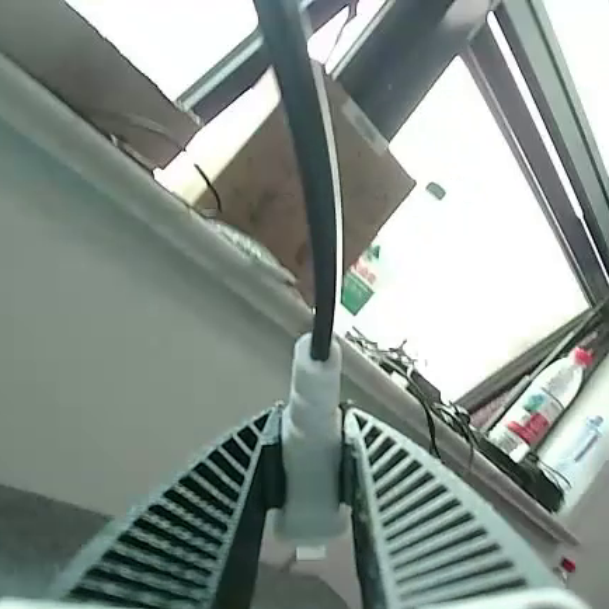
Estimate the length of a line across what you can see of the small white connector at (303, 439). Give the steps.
Physical span ≈ 1.2 cm
Opposite edges: (282, 439), (341, 439)
Apparent span = 341 − 282 = 59 px
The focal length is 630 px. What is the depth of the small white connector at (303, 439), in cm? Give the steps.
Depth = focal length × physical span / apparent span = 630 × 1.2 / 59 = 12.8 cm
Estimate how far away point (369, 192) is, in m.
0.678
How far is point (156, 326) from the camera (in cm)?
52.7
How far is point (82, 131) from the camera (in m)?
0.407
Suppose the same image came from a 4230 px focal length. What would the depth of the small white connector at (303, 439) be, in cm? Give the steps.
Depth = focal length × physical span / apparent span = 4230 × 1.2 / 59 = 86.0 cm
